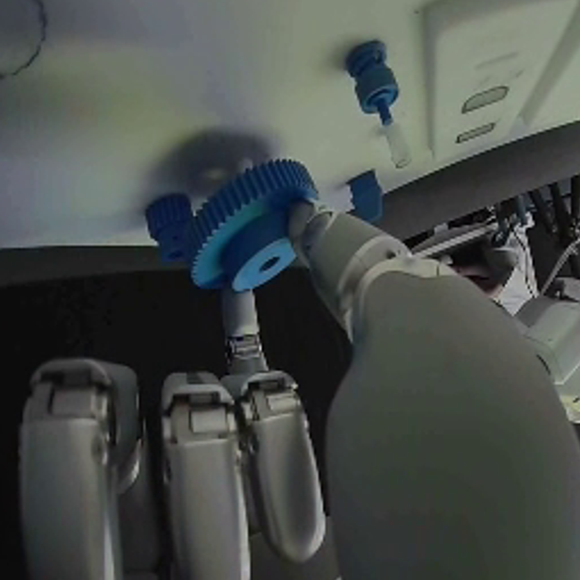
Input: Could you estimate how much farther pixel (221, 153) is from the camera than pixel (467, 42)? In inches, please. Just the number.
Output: 1.8
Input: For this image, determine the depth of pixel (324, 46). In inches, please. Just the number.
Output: 3.4
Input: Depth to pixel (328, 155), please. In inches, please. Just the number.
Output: 6.3
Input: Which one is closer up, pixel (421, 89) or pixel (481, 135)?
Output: pixel (421, 89)
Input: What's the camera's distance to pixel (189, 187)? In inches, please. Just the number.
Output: 5.5
